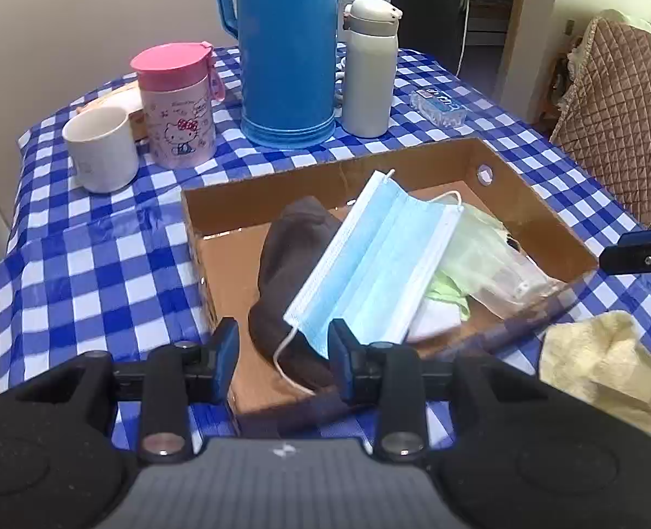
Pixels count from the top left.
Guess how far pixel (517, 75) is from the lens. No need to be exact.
approximately 191 centimetres
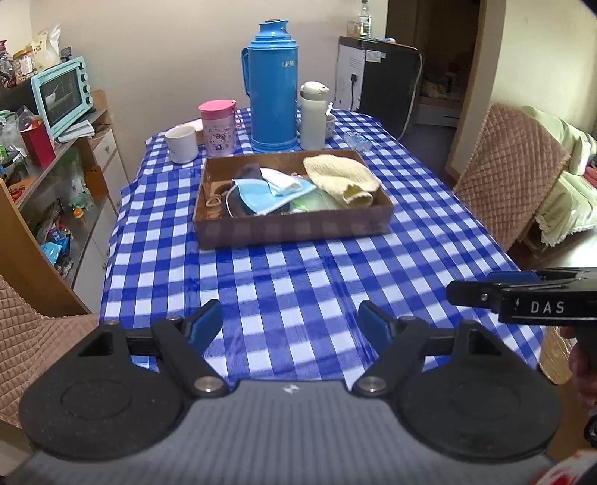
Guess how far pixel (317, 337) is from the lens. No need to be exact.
approximately 35 centimetres
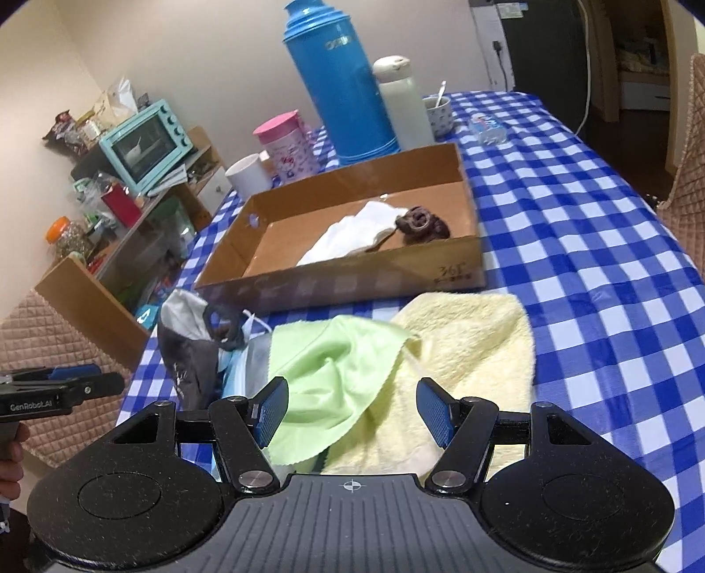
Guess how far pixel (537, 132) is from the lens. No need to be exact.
approximately 47 centimetres
